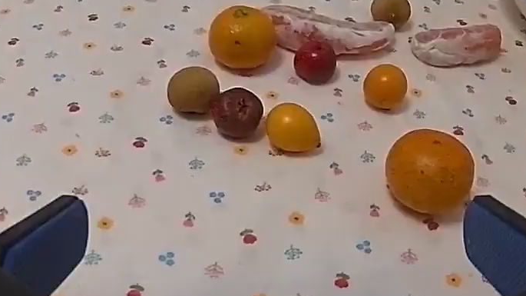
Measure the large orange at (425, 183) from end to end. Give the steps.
Actual size ~ 4.1 cm
Edges: (418, 215), (439, 131)
Size in pixels = sqrt((439 - 418)**2 + (215 - 131)**2) = 87 px
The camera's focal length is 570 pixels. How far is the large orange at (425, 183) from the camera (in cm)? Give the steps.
Depth = focal length * actual size / size in pixels = 570 * 4.1 / 87 = 26.9 cm
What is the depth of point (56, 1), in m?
0.379
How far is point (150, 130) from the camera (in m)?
0.294
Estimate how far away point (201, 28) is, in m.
0.372
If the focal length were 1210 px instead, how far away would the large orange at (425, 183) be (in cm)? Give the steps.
Depth = focal length * actual size / size in pixels = 1210 * 4.1 / 87 = 57.0 cm
